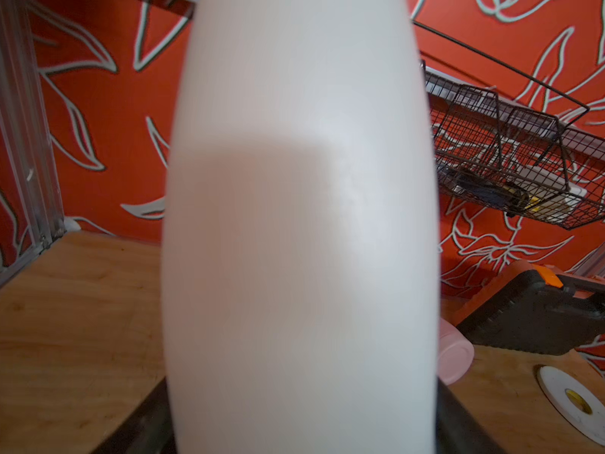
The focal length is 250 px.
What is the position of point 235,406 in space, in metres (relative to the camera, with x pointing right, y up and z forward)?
(-0.013, -0.033, 0.051)

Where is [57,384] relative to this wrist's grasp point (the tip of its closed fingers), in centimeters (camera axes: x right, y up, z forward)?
(-27.0, -11.4, 19.2)

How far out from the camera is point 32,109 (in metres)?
0.37

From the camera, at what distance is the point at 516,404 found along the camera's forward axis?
0.43 meters

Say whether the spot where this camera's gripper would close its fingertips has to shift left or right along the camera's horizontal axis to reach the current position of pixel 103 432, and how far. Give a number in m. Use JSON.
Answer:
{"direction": "left", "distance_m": 0.205}

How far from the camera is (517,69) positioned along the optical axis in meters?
0.39

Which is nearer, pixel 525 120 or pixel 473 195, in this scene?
pixel 473 195

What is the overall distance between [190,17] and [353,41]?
15.63 inches

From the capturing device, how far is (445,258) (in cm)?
60.0

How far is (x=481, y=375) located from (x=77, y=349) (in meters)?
0.62

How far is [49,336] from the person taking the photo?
12.72 inches

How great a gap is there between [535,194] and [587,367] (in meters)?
0.49

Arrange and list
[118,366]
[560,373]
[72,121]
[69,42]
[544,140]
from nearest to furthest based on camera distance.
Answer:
1. [118,366]
2. [69,42]
3. [72,121]
4. [544,140]
5. [560,373]

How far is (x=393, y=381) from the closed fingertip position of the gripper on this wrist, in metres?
0.05

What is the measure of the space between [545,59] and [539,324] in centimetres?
42.5

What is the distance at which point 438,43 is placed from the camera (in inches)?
14.50

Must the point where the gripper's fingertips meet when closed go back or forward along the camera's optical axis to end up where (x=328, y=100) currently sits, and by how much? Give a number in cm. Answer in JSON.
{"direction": "back", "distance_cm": 5.0}

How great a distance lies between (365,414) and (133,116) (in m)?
0.48

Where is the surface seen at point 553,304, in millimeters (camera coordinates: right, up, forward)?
(425, -123, 422)

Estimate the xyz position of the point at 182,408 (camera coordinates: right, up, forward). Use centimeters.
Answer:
(-2.6, -3.7, 5.7)

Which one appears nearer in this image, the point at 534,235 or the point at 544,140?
the point at 544,140

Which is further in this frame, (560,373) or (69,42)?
(560,373)

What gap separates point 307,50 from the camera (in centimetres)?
4.8

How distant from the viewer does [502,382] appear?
0.46m

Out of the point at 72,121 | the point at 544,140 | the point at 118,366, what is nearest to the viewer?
the point at 118,366

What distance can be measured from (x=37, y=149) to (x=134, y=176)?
13.2cm

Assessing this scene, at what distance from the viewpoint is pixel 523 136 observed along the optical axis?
438mm
